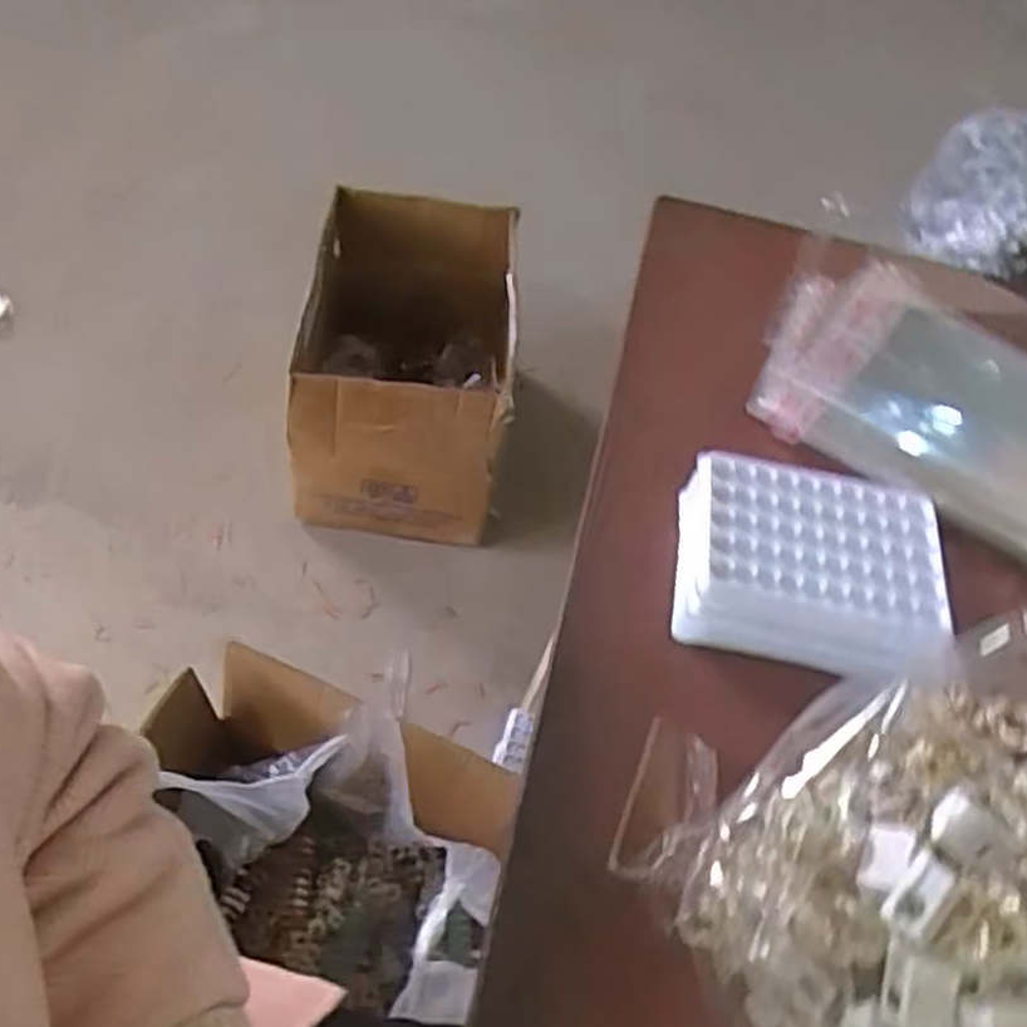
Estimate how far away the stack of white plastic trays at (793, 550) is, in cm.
49.4
